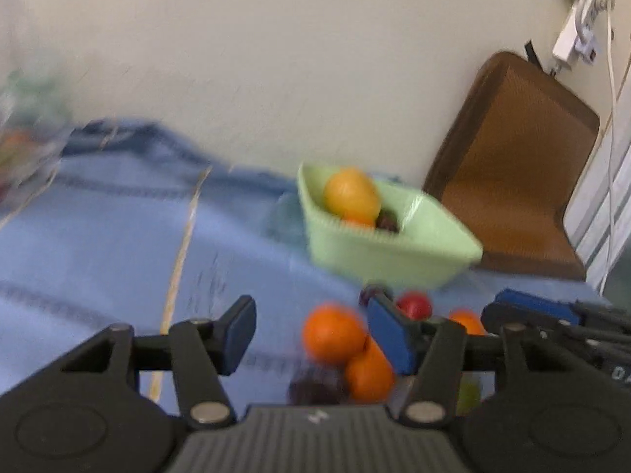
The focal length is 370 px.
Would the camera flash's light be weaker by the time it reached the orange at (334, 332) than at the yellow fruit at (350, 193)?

no

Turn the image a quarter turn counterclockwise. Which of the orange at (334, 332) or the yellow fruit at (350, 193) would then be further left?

the yellow fruit

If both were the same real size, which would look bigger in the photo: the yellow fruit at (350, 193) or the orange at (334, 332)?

the orange

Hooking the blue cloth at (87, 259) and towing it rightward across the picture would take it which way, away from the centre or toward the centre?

toward the centre

